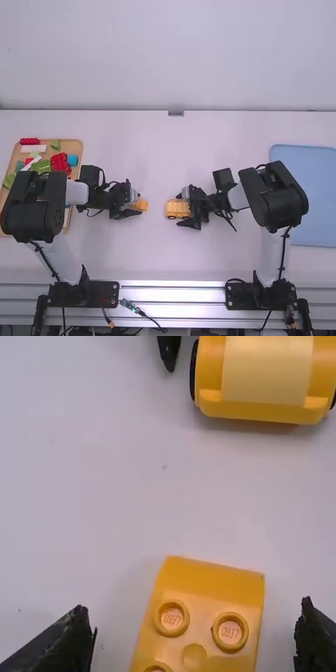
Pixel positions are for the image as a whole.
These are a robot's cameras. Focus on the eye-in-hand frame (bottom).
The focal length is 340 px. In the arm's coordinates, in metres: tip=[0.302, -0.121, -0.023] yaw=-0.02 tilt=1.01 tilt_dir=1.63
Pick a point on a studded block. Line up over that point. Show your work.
Studded block: at (203, 638)
Spot straight below the gripper: (191, 626)
Offset right in the image: about 0.003 m
Offset up in the image: about -0.004 m
Image right, in the arm's axes = (cos(yaw), sin(yaw)) = (cos(-0.02), sin(-0.02)) = (1.000, -0.020)
Image up, in the arm's axes = (-sin(yaw), cos(yaw)) = (0.020, 1.000)
Move = offset right * image right + offset up * image up = 0.003 * (1.000, -0.020) + (-0.004) * (0.020, 1.000) = (0.003, -0.004) m
Goal = tip + move = (0.302, -0.121) + (0.003, -0.004) = (0.305, -0.125) m
Distance to move = sqrt(0.003^2 + (-0.004)^2) = 0.005 m
Lined up before moving (within 0.02 m)? 0.005 < 0.02, so yes
